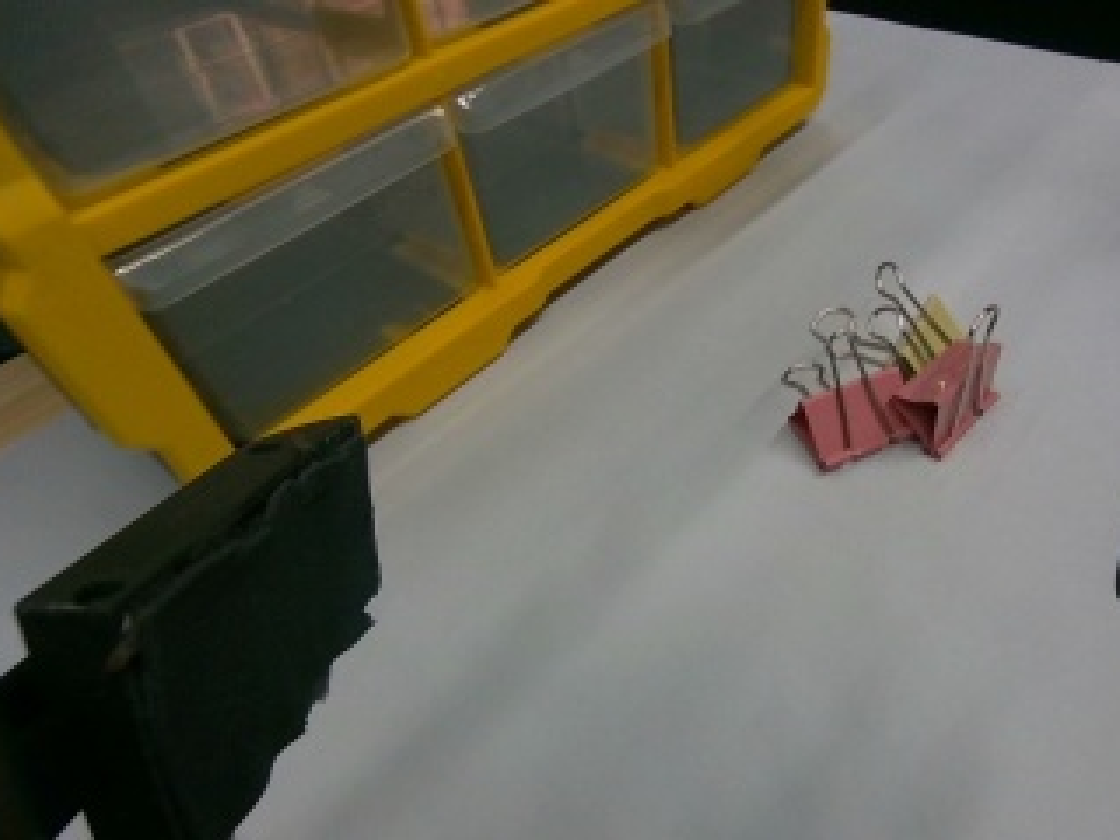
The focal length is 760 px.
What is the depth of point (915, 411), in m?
0.274
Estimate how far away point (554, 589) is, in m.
0.247
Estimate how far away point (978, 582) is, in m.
0.243
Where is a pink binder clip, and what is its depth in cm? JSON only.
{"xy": [939, 404], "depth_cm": 26.5}
